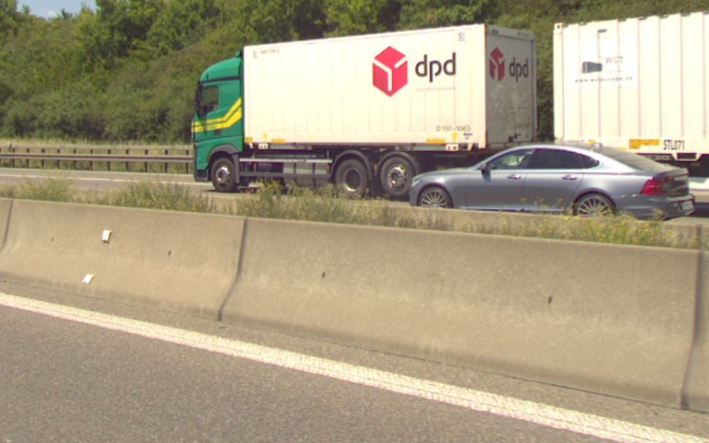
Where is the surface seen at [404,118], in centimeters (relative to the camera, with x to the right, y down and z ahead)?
(114, -237, 2083)

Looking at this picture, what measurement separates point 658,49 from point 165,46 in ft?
154

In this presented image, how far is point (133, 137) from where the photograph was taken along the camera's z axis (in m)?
52.8

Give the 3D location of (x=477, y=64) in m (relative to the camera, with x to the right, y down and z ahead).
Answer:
(2.70, -3.38, 19.54)

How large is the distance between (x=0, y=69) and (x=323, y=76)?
5485 centimetres

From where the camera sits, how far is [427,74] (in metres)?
20.3

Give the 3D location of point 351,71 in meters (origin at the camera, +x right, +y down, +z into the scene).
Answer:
(-0.09, -3.61, 21.59)

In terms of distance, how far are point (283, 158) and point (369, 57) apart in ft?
12.5

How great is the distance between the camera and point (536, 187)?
14.7 meters

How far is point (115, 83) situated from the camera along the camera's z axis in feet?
189

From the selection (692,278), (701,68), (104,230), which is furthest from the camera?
(701,68)

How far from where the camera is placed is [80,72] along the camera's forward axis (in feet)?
201

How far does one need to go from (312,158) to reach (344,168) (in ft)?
3.62

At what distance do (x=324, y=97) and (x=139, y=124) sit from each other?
32.7 m

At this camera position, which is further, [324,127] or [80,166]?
[80,166]

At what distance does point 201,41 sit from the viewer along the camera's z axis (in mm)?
58863

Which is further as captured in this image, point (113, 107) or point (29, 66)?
point (29, 66)

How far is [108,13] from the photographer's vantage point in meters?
62.3

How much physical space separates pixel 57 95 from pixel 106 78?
4637mm

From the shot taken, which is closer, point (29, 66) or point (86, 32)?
point (86, 32)

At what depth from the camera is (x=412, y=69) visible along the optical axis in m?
20.5

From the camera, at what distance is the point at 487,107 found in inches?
766

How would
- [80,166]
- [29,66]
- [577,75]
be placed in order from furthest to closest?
[29,66] → [80,166] → [577,75]
